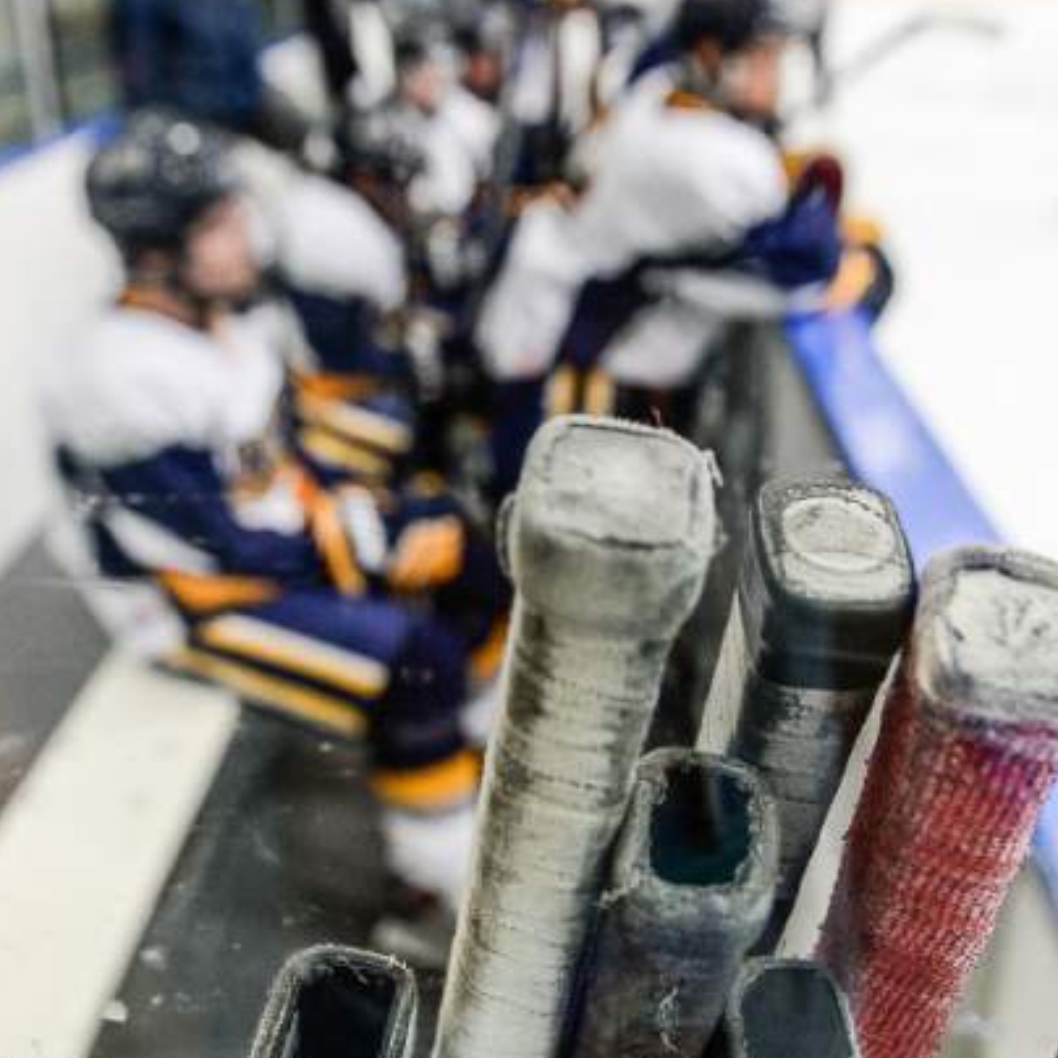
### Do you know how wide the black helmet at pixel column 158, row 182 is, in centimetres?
23.4 centimetres

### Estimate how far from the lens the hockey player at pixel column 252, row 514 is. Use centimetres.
265.6 centimetres

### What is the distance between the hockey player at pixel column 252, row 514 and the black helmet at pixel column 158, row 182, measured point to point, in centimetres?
53.3 centimetres

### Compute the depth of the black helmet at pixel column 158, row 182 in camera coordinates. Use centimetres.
261.1 centimetres

